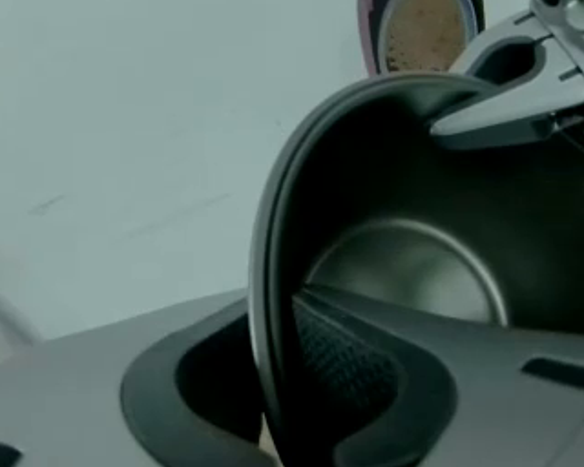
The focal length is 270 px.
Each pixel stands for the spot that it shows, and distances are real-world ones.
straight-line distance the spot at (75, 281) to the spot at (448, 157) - 82.9 cm
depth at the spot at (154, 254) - 63.3 cm
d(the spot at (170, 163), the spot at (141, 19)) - 29.0 cm
